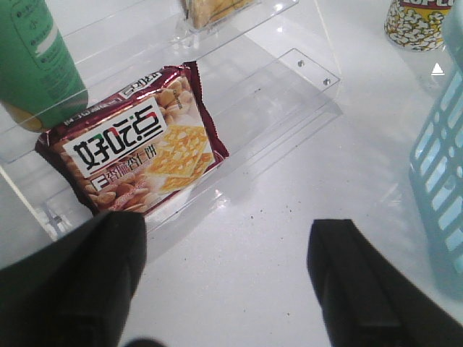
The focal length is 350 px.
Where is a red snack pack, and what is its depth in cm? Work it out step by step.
Location: (143, 144)
Opposite edges: (72, 186), (206, 110)
Apparent size = √((206 − 72)² + (186 − 110)²) = 154 px
Actual size ≈ 13.6 cm
Distance = focal length × actual size ÷ apparent size = 350 × 13.6 ÷ 154 = 30.9 cm
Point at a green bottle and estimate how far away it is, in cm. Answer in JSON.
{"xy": [39, 75], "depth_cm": 26.1}
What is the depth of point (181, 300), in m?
0.32
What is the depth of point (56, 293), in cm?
7.4
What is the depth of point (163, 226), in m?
0.36
